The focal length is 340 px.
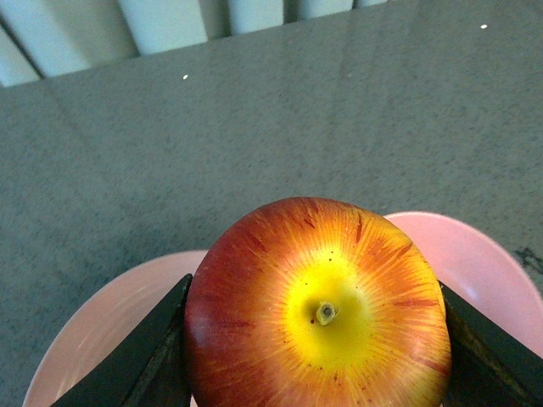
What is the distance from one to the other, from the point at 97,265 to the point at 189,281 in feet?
0.729

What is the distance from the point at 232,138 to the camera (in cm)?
35.3

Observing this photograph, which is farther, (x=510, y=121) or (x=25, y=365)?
(x=510, y=121)

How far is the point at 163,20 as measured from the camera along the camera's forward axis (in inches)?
15.64

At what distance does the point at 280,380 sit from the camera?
6.9 cm

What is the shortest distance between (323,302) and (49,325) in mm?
256

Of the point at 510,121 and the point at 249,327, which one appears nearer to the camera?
the point at 249,327

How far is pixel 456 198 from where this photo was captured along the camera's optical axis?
12.31 inches

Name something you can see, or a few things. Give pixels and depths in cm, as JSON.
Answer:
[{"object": "shallow pink plate", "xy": [97, 335], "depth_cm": 22.8}, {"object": "apple", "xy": [318, 309], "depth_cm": 7.5}]

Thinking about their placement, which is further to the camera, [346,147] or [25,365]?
[346,147]

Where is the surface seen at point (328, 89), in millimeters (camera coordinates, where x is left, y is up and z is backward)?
(-67, 139, -395)

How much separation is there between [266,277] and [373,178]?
0.892 ft

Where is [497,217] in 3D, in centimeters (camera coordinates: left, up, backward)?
(-20.4, -0.8, -30.2)

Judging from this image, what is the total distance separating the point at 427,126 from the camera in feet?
1.191

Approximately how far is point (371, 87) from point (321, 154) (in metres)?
0.124

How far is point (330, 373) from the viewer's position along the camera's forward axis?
70mm

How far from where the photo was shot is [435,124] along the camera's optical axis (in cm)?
36.5

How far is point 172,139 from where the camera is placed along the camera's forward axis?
35.2 cm
